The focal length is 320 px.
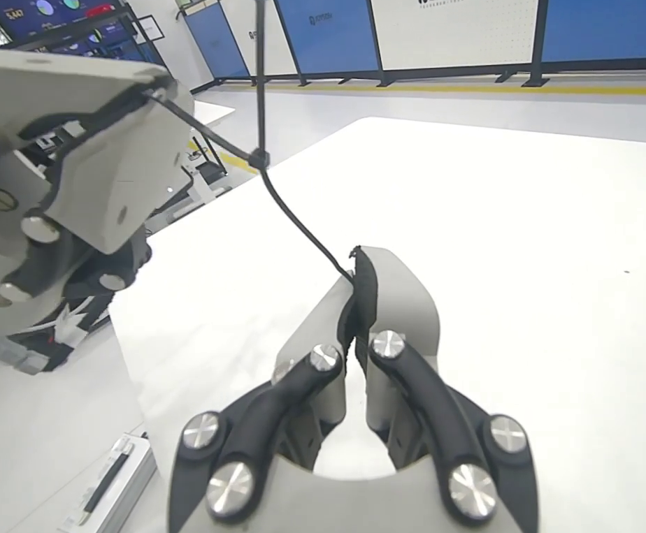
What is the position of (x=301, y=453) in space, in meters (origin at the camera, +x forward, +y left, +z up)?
(0.081, 0.004, -0.048)

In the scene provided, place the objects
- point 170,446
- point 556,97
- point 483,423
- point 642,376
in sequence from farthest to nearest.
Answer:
point 556,97, point 170,446, point 642,376, point 483,423

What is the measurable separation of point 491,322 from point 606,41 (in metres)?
2.079

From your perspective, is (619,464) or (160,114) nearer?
(160,114)

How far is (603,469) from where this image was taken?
0.490ft

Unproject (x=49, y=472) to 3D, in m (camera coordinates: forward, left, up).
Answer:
(1.107, 0.803, -0.625)

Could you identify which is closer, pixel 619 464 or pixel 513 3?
pixel 619 464

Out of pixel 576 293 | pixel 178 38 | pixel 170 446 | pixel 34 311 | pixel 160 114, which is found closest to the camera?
pixel 160 114

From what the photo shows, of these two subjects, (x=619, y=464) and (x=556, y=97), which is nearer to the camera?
(x=619, y=464)

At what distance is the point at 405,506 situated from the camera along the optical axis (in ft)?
0.173

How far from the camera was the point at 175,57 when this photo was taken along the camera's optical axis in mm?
4076

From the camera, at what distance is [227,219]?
514 millimetres

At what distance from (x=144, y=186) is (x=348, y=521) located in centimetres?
10.2

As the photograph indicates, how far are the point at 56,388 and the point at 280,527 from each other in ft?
5.535

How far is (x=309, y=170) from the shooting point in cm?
54.4

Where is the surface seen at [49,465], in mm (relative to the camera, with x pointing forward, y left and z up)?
(1129, 818, -616)

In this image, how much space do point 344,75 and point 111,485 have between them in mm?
3153

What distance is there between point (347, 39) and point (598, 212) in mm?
2974

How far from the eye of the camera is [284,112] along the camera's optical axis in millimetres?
2864

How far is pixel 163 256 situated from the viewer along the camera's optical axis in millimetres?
502

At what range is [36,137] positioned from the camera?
3.94 inches

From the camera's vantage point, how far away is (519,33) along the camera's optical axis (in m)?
1.620

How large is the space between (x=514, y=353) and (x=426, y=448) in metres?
0.192
